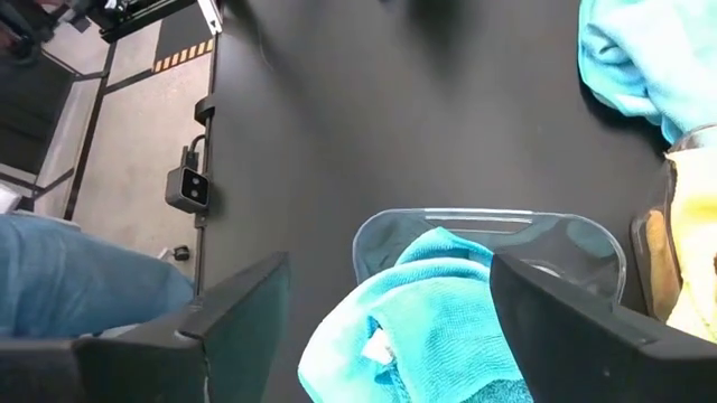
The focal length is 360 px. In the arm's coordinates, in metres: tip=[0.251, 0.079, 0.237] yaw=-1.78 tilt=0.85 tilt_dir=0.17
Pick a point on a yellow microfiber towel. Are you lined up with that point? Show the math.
Yellow microfiber towel: pixel (692, 208)
Spot straight below the gripper: (478, 328)
Gap right in the picture ≈ 0.134 m
Gap up in the picture ≈ 0.055 m
Picture right, in the arm's axes = (cos(yaw), sin(yaw)) = (cos(-1.78), sin(-1.78)) = (-0.208, -0.978)
Picture up, in the arm's axes = (-sin(yaw), cos(yaw)) = (0.978, -0.208)
Move = gap right × picture right + gap up × picture up = 0.134 × (-0.208, -0.978) + 0.055 × (0.978, -0.208) = (0.026, -0.142) m
New position = tip + move = (0.251, 0.079) + (0.026, -0.142) = (0.277, -0.063) m
Length of the move = √(0.026² + (-0.142)²) = 0.144 m
Lined up (within 0.02 m)? 0.144 ≥ 0.02, so no
